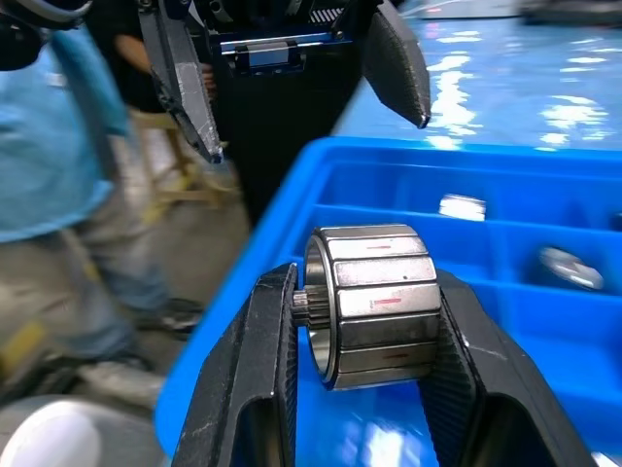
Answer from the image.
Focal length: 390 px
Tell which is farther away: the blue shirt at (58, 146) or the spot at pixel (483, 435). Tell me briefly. The more distant is the blue shirt at (58, 146).
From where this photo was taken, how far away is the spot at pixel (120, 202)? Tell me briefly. Depth: 900 mm.
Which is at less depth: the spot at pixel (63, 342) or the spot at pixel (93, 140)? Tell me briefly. That would be the spot at pixel (93, 140).
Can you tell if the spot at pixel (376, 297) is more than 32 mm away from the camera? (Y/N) Y
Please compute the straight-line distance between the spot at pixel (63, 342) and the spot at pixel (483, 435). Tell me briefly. That's roughly 1061 mm.
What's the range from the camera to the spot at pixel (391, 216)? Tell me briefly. 219 mm, roughly.
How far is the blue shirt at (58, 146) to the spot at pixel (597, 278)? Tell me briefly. I get 803 mm.
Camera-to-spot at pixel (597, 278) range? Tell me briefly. Around 189 mm.
